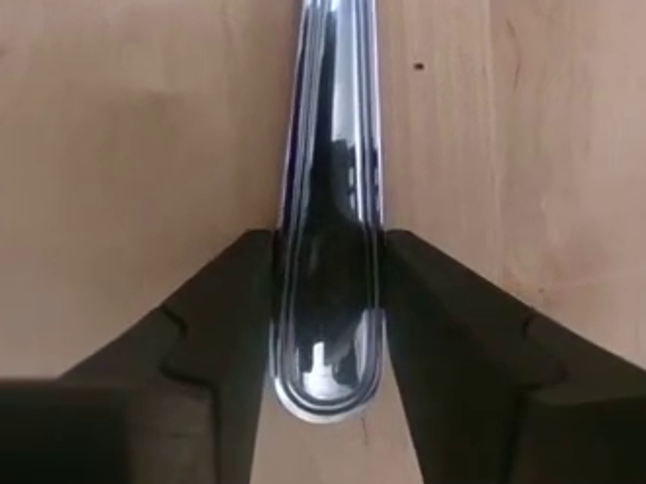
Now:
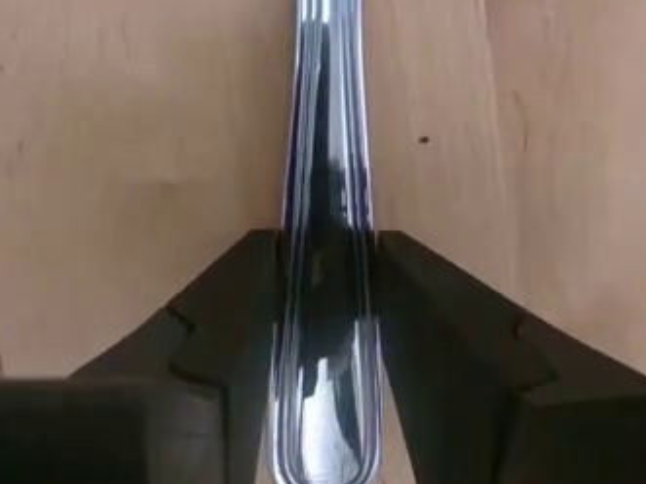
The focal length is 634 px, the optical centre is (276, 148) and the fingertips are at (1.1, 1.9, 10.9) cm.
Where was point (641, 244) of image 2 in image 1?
[620, 182]
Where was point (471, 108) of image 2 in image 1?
[466, 37]
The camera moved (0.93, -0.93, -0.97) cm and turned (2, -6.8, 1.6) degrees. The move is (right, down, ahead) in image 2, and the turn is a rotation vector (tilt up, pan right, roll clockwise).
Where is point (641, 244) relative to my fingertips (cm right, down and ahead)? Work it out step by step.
Same point in image 1: (620, 182)
Lens distortion: small
With the camera's turn undone = (620, 182) rotated by (-2, 6.8, -1.6) degrees = (727, 196)
Shift in x = 727 - 641 = 86 px
Pixels from centre = 727 - 276 = 451 px
Depth = (focal length · move right - pixels from centre · move ahead) / shift = (634 · 0.93 - 451 · (-0.97)) / 86 = (589.62 - (-437.47)) / 86 = 1027.09 / 86 = 11.9 cm
Right of the camera = (x - centre x) · depth / focal length = (641 - 276) · 11.9 / 634 = 6.9 cm
Down from the camera = (y - centre y) · depth / focal length = (244 - 148) · 11.9 / 634 = 1.8 cm
Offset = (right, down, depth) - fingertips = (6.9, 1.8, 11.9) - (1.1, 1.9, 10.9) = (5.8, -0.1, 1.0) cm
Is that point where the fingertips would close? no
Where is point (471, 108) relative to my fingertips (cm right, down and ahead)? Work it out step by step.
Same point in image 1: (466, 37)
Lens distortion: small
With the camera's turn undone = (466, 37) rotated by (-2, 6.8, -1.6) degrees = (547, 49)
Shift in x = 547 - 471 = 76 px
Pixels from centre = 547 - 276 = 271 px
Depth = (focal length · move right - pixels from centre · move ahead) / shift = (634 · 0.93 - 271 · (-0.97)) / 76 = (589.62 - (-262.87)) / 76 = 852.49 / 76 = 11.2 cm
Right of the camera = (x - centre x) · depth / focal length = (471 - 276) · 11.2 / 634 = 3.4 cm
Down from the camera = (y - centre y) · depth / focal length = (108 - 148) · 11.2 / 634 = -0.7 cm
Offset = (right, down, depth) - fingertips = (3.4, -0.7, 11.2) - (1.1, 1.9, 10.9) = (2.3, -2.6, 0.3) cm
Is that point where the fingertips would close? no
